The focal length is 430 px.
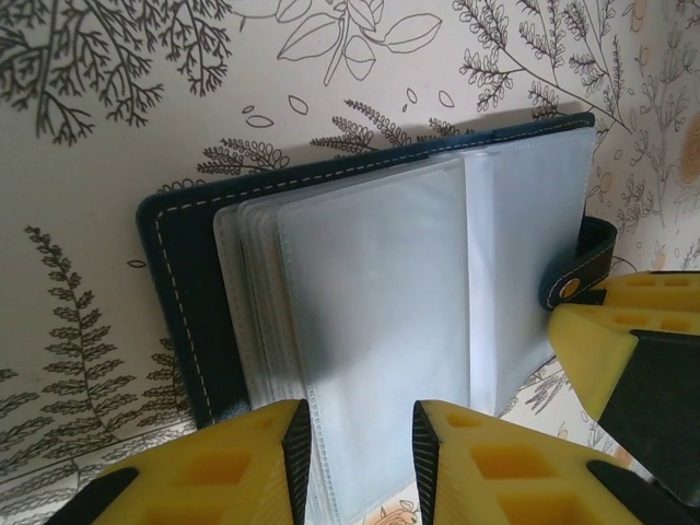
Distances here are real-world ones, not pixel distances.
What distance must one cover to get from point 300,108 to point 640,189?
7.43 inches

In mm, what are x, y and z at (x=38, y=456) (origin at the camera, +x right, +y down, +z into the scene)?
(-62, 38, 84)

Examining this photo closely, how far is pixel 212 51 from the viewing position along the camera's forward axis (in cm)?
8.4

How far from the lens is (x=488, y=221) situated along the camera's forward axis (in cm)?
12.7

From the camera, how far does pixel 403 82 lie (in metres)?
0.11

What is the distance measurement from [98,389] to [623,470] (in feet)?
0.31

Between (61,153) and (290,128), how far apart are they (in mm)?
45

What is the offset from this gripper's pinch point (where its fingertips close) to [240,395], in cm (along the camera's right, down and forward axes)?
(-2.9, -0.2, 0.9)

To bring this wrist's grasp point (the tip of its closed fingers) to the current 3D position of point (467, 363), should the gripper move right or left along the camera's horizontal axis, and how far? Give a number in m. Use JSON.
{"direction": "right", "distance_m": 0.035}

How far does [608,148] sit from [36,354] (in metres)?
0.21

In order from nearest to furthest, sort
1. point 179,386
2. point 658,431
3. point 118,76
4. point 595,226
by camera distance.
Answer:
point 118,76 → point 179,386 → point 658,431 → point 595,226

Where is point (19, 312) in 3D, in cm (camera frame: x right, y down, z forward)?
(-6.0, 0.9, 7.6)

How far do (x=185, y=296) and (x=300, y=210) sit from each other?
0.03 metres

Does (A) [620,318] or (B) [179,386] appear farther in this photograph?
(A) [620,318]

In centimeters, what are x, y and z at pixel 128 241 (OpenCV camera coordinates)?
(-4.5, -0.4, 8.4)

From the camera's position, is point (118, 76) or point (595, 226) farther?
point (595, 226)

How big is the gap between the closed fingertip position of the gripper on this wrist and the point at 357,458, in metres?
0.03

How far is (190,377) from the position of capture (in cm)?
9.5

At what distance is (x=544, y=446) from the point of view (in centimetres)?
6.7

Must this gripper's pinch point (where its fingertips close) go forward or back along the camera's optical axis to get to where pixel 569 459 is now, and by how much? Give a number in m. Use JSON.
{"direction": "back", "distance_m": 0.030}

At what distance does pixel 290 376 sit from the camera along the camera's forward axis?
98mm

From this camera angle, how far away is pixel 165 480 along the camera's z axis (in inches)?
2.42

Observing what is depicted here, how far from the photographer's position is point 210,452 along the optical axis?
7.1 centimetres

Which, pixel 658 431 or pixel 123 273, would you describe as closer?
pixel 123 273

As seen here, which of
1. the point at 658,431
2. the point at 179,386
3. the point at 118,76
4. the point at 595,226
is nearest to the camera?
the point at 118,76

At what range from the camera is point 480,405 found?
0.15 metres

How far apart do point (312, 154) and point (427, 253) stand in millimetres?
39
